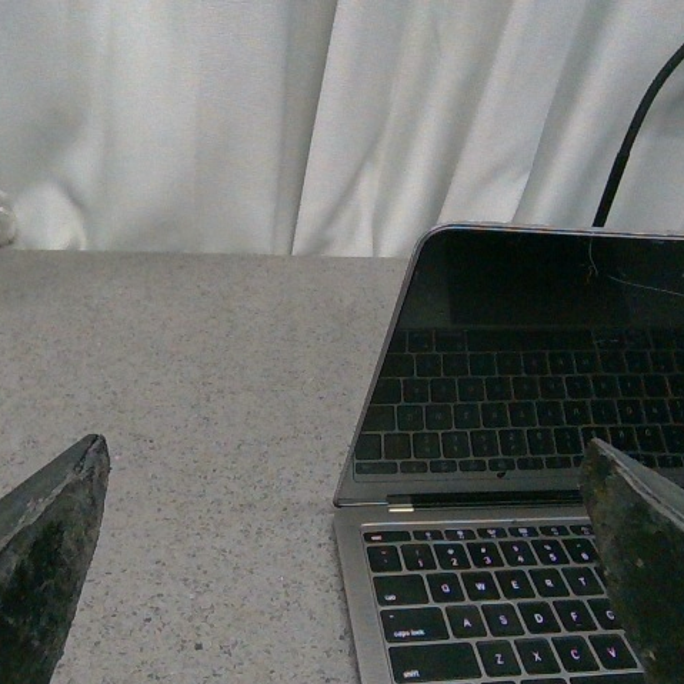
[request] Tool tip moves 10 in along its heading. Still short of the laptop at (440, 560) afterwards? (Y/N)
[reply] N
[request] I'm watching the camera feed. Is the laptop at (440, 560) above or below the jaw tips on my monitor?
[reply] Below
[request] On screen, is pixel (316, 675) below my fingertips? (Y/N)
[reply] Y
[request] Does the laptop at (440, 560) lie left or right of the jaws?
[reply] Right
